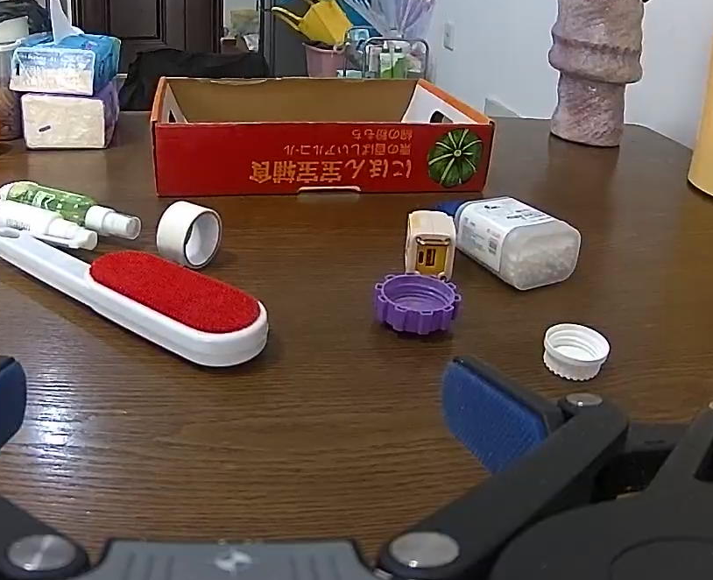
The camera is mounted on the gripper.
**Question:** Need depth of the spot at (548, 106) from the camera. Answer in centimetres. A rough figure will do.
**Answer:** 153

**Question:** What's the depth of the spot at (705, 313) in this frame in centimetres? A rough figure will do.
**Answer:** 46

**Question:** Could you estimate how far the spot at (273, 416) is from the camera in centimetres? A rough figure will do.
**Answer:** 33

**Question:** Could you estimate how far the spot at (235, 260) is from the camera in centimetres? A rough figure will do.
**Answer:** 49

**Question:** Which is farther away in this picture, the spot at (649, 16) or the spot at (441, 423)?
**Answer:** spot at (649, 16)

